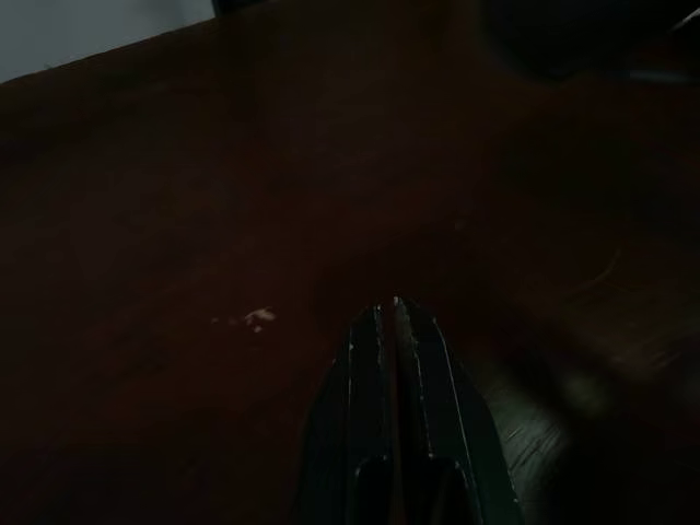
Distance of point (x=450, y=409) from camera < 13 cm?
yep

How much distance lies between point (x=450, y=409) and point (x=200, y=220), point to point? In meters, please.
0.23

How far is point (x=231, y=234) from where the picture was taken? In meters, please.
0.26

